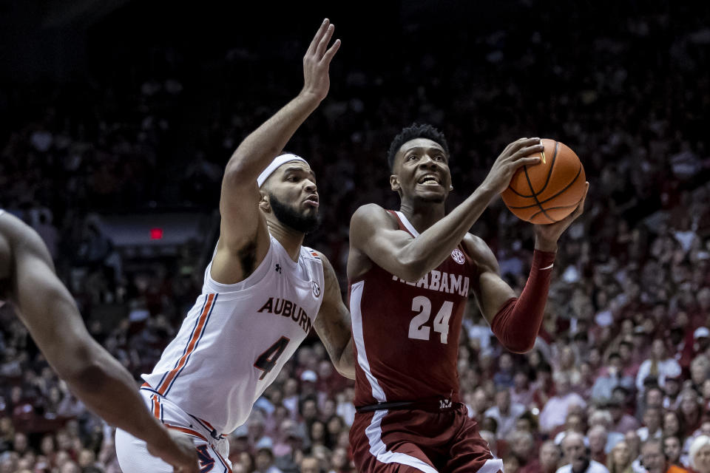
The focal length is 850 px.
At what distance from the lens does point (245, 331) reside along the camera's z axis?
11.9 ft

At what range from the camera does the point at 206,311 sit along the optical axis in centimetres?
367

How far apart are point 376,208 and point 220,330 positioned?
87 centimetres

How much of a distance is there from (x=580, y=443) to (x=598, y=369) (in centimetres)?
192

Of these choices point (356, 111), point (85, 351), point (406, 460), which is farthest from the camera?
point (356, 111)

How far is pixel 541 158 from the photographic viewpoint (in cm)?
350

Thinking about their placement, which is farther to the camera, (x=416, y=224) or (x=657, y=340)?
(x=657, y=340)

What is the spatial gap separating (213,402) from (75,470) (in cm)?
560

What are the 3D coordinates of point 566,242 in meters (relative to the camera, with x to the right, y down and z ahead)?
(2.73, 0.07, 10.99)

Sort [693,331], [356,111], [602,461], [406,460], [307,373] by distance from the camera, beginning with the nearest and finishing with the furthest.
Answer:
[406,460]
[602,461]
[693,331]
[307,373]
[356,111]

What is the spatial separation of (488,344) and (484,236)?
2620mm

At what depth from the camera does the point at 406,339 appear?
144 inches

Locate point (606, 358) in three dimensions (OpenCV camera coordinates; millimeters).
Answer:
(2461, 1193, 8367)

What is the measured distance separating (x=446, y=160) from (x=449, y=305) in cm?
69

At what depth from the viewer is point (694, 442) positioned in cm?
580

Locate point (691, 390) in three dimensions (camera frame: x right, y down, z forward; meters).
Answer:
(2.77, 1.27, 7.02)

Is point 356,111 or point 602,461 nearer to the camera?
point 602,461

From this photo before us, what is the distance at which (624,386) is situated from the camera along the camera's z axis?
7.68 metres

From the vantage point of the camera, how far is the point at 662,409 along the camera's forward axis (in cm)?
702

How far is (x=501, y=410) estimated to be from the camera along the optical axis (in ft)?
26.4

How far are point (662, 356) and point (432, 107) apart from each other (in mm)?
8680

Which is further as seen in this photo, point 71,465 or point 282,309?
point 71,465

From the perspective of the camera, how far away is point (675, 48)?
44.6ft
